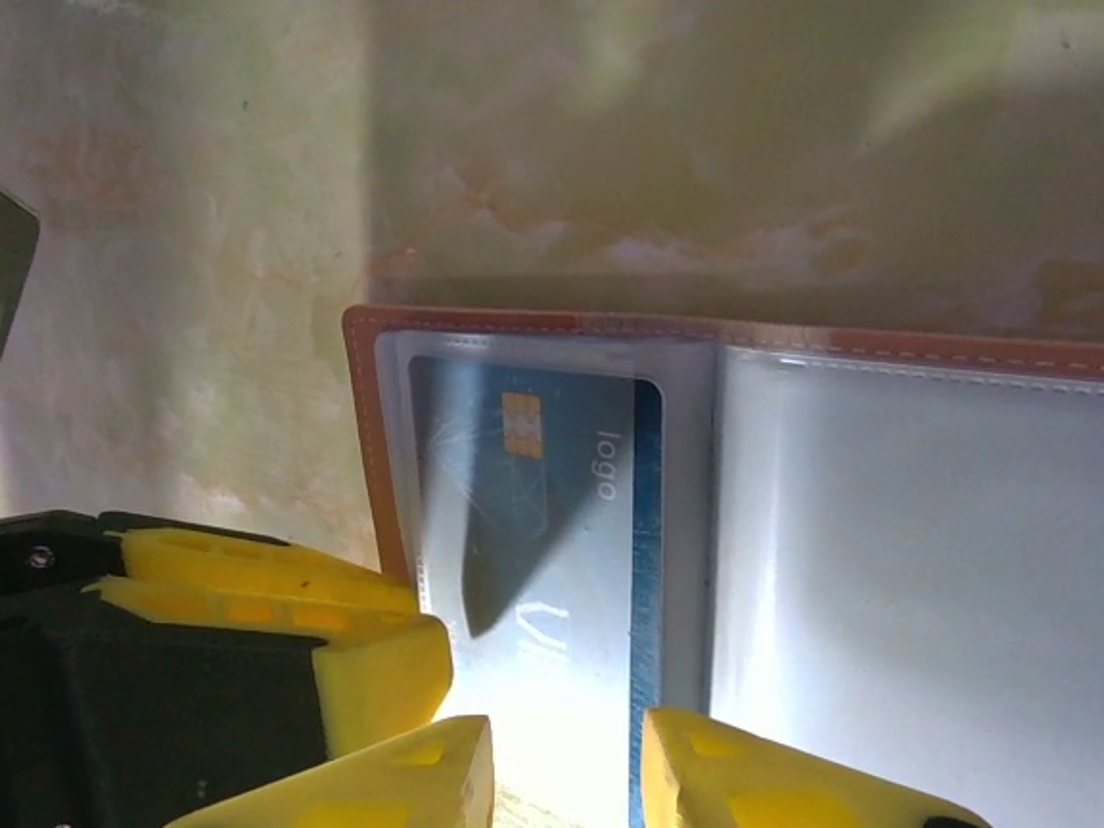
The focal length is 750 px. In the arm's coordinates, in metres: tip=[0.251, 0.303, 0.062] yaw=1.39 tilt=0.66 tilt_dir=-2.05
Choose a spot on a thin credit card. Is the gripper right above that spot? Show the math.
Thin credit card: at (541, 462)
Spot straight below the gripper: (692, 638)
Offset right in the image: about -0.028 m
Offset up in the image: about 0.026 m
Image right, in the arm's axes = (cos(yaw), sin(yaw)) = (cos(1.39), sin(1.39)) = (0.180, 0.984)
Image up, in the arm's axes = (-sin(yaw), cos(yaw)) = (-0.984, 0.180)
Move = offset right * image right + offset up * image up = -0.028 * (0.180, 0.984) + 0.026 * (-0.984, 0.180) = (-0.031, -0.023) m
Goal = tip + move = (0.251, 0.303) + (-0.031, -0.023) = (0.220, 0.280) m
Length of the move = sqrt((-0.031)^2 + (-0.023)^2) = 0.039 m
Lined up (within 0.02 m)? 0.039 >= 0.02, so no
